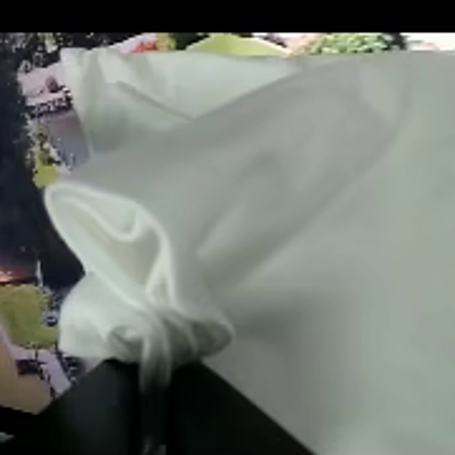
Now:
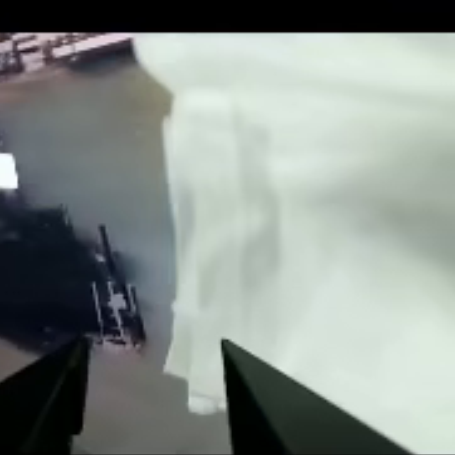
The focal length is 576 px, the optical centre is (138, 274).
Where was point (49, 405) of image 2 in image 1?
on the gripper
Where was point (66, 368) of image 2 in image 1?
on the gripper
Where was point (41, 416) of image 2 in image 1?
on the gripper
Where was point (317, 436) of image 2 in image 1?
on the gripper
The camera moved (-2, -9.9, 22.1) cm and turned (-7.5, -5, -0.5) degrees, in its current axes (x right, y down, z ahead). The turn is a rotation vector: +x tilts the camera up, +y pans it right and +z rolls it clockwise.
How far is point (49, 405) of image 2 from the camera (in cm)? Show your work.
Same point in image 1: it moves with the camera, so can't triangulate
Estimated depth ≈ 12.5 cm
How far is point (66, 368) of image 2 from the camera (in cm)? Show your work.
Same point in image 1: it moves with the camera, so can't triangulate
Estimated depth ≈ 14.0 cm
